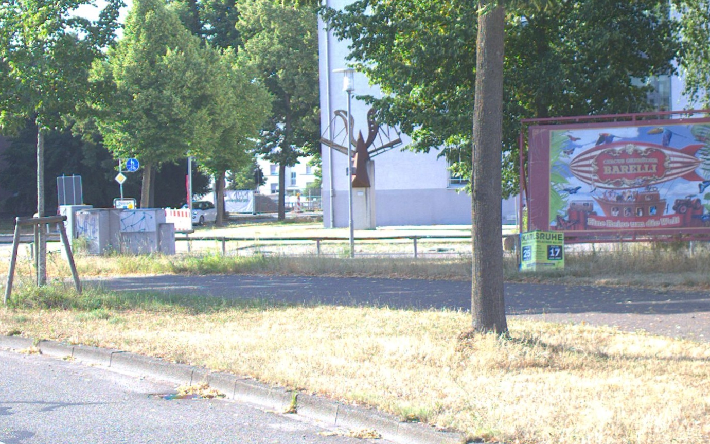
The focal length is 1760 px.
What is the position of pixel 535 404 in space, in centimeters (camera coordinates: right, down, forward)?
(123, 124, 1209)

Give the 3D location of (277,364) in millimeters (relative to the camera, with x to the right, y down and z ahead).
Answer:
(-657, 1201, 14982)

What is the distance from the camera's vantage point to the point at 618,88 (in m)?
27.3

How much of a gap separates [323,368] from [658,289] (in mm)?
9788

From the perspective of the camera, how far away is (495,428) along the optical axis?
10.6 meters

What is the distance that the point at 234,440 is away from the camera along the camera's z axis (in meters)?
11.5

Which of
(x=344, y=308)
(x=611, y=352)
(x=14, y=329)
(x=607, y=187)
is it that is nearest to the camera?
(x=611, y=352)

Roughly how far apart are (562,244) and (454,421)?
1601 centimetres

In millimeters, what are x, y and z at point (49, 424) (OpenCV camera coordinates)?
(-2147, 1416, 12370)

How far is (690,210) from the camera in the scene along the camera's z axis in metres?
26.3

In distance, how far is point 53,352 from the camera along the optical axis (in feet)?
59.7

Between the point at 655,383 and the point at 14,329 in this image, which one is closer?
the point at 655,383

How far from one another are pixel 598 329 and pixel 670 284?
19.2 feet

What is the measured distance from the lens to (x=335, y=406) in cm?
1241

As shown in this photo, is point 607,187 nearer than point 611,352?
No

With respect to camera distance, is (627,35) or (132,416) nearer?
(132,416)

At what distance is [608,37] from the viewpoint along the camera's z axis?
27.8 metres

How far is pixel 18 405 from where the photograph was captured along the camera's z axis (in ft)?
44.9

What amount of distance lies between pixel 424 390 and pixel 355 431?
149 cm

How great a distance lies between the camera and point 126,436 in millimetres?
11739

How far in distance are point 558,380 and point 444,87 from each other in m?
14.0

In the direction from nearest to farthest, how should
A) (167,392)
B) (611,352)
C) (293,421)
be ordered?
(293,421) → (167,392) → (611,352)

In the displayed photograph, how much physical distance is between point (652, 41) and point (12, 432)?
17.4 meters
